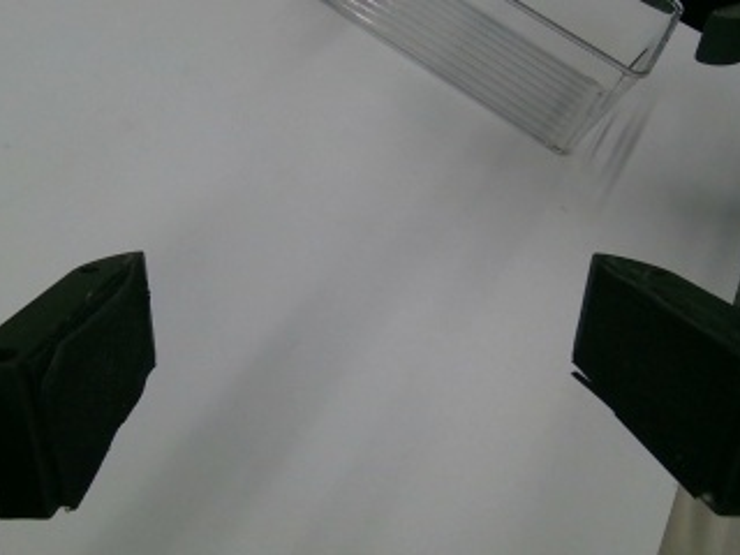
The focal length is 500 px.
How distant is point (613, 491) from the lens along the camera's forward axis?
26.0cm

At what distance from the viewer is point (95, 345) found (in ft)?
0.24

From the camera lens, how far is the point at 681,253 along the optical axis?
0.35m

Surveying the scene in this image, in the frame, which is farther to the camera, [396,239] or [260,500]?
[396,239]

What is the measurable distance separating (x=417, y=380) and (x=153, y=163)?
18.7 cm

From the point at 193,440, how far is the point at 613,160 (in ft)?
1.11

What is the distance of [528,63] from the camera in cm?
39.6

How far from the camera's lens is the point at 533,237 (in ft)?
1.05

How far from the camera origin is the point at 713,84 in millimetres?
454

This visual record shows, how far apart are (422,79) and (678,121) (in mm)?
217

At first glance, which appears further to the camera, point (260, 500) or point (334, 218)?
point (334, 218)

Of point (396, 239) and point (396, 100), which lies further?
point (396, 100)

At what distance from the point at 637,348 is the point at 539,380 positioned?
0.662 ft

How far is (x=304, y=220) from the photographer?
28.2cm

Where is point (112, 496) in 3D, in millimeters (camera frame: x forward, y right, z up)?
(198, -106, -90)

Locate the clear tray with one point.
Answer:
(537,70)

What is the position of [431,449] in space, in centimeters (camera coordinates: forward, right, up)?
(24.4, 2.9, -8.3)

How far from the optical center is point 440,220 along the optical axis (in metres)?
0.31
